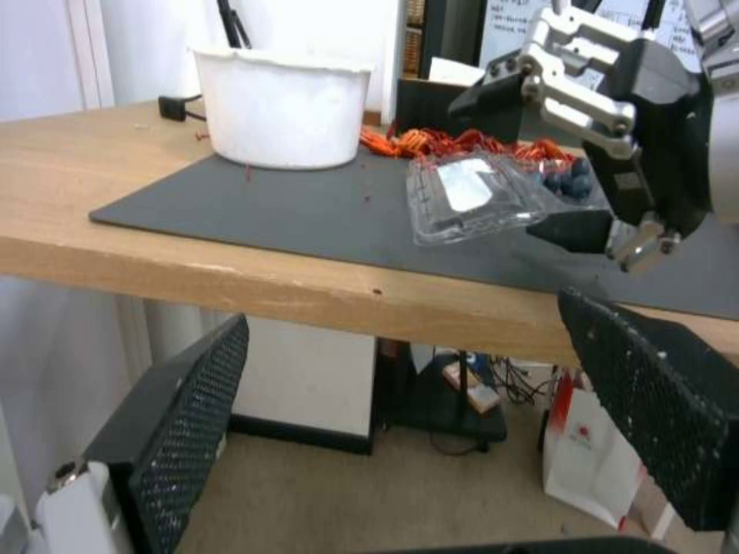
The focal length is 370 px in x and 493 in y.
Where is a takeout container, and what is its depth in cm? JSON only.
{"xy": [283, 110], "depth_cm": 39.6}
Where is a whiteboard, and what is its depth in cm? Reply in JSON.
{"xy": [512, 31], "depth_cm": 221.0}
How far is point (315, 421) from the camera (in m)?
1.14
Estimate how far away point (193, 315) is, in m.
1.04
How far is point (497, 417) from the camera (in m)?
1.21
